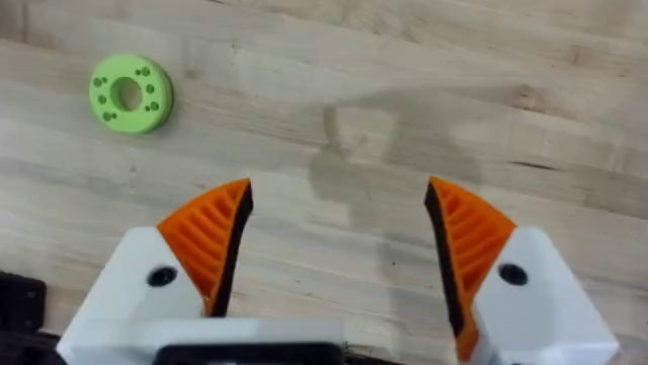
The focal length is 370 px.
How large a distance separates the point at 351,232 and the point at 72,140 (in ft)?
1.185

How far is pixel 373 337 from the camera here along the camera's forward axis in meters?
0.470

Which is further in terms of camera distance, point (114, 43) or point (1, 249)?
point (1, 249)

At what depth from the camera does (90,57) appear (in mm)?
438

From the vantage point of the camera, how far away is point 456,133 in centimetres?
42.6

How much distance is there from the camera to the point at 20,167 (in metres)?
0.464

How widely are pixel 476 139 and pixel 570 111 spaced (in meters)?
0.107

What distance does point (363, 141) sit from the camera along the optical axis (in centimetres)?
43.4

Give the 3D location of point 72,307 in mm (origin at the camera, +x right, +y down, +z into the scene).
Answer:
(-339, 173, 490)

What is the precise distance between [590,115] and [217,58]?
42.9 cm

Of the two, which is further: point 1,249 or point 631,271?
point 1,249

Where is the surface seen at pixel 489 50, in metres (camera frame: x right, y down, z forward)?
(0.179, -0.141, 0.411)

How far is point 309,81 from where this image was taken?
16.82 inches

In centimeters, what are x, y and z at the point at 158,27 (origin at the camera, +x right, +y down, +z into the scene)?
(-19.6, -17.3, 42.8)

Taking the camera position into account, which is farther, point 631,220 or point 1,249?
point 1,249

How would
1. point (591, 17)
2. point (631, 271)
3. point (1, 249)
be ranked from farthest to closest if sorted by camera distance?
point (1, 249) → point (631, 271) → point (591, 17)

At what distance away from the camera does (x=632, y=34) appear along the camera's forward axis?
0.401 meters

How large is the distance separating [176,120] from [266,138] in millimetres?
111

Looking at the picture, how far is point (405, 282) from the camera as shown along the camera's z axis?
0.456 meters

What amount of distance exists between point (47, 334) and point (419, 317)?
49.3 centimetres

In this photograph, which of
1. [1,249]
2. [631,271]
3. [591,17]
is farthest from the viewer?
[1,249]

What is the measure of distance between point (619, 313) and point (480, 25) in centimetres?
38.0

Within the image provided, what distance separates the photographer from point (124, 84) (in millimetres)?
435
